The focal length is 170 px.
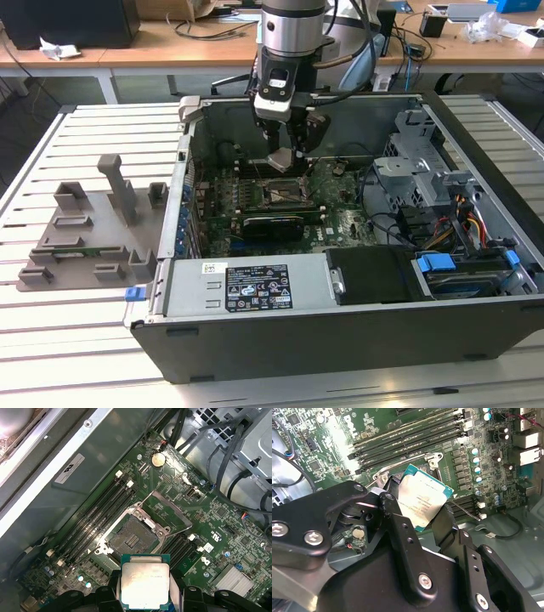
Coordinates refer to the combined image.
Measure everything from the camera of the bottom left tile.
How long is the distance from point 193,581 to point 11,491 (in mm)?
262

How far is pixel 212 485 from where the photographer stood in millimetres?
240

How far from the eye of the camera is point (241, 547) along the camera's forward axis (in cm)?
26.0

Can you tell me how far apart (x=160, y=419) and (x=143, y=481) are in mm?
104

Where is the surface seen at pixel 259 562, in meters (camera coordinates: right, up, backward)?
(0.195, -0.078, -0.261)

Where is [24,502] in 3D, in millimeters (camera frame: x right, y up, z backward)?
(-68, 6, -101)

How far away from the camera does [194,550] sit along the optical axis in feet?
0.81

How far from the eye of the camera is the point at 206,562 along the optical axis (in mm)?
260

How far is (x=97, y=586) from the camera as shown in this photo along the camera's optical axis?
10.10 inches

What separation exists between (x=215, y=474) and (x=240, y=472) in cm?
4.0

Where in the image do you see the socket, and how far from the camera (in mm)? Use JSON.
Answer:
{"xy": [132, 537], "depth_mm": 253}

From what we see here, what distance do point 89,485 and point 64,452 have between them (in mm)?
124

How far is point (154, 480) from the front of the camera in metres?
0.25

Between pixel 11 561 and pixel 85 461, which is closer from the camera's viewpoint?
pixel 85 461

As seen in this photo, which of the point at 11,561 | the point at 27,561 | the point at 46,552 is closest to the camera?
the point at 11,561

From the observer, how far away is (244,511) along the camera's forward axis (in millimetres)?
242

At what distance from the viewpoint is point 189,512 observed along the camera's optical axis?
0.26 meters

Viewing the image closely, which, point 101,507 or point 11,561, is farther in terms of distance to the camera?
point 101,507

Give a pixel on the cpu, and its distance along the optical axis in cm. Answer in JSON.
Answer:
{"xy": [144, 584], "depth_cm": 15.2}
